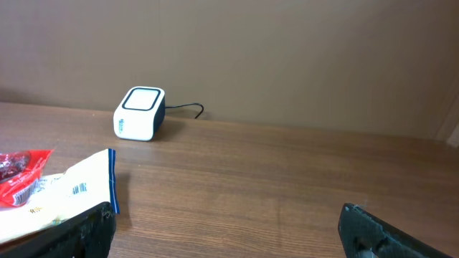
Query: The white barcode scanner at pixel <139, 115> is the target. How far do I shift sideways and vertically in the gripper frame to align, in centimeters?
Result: left 18.9, down 10.8
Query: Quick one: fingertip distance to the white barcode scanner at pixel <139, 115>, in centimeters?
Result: 44.4
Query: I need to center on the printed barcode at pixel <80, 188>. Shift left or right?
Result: left
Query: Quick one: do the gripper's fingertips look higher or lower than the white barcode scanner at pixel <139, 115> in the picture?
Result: lower
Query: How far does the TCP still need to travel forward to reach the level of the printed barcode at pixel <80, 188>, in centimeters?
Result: 16.8
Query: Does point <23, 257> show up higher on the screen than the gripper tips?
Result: no
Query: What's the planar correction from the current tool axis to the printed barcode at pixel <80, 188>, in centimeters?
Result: left 19.3, down 12.6
